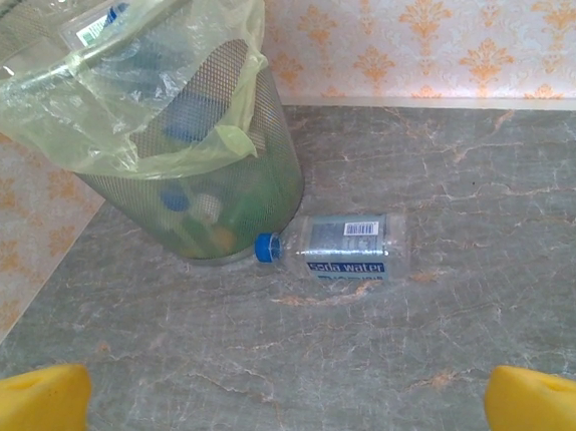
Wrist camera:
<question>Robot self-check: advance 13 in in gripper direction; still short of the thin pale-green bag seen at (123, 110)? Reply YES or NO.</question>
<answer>NO</answer>
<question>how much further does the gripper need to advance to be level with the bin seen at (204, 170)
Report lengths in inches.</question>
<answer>Approx. 10 in.</answer>
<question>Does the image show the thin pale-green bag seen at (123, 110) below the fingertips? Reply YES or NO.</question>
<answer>NO.</answer>
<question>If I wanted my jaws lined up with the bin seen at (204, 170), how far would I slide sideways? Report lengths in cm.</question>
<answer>For the bin seen at (204, 170): 7 cm to the left.</answer>
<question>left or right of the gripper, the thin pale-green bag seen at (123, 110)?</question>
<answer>Going by the photo, left.</answer>
